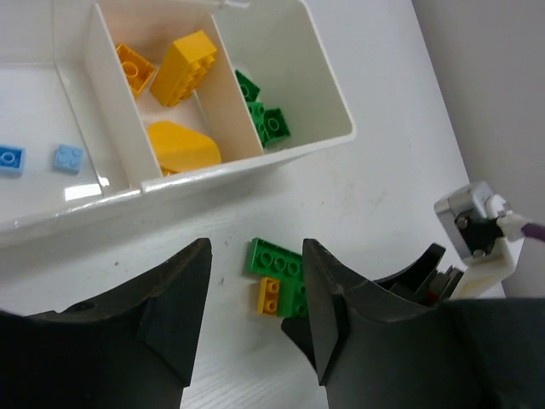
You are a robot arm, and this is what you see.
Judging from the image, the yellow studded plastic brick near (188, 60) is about 70 mm long.
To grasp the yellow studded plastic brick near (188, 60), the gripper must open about 33 mm.
